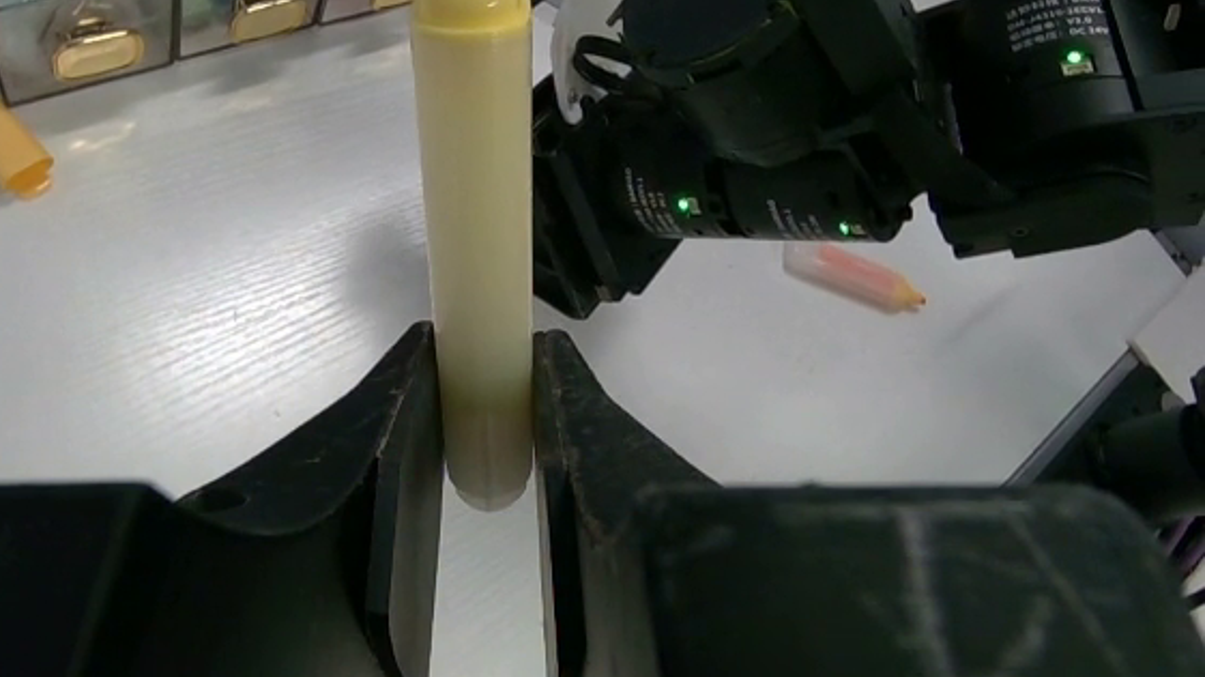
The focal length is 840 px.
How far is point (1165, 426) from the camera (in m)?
0.499
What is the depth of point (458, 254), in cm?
10.6
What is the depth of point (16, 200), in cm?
35.6
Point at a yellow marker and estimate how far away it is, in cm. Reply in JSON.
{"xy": [471, 9], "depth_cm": 8.9}
